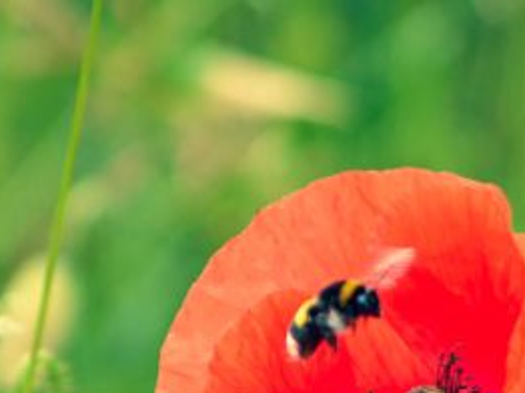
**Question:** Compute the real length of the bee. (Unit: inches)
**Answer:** 0.9 inches

